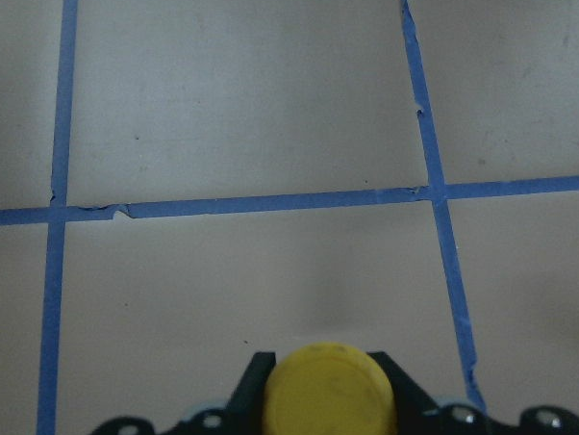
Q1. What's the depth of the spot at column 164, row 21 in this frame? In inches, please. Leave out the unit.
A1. 12.5

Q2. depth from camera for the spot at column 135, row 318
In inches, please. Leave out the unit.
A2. 10.3

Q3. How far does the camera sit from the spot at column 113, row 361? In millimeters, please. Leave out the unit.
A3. 256

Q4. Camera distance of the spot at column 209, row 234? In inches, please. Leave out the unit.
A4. 10.9

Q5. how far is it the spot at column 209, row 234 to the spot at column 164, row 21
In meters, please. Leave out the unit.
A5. 0.162

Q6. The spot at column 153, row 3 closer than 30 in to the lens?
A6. yes

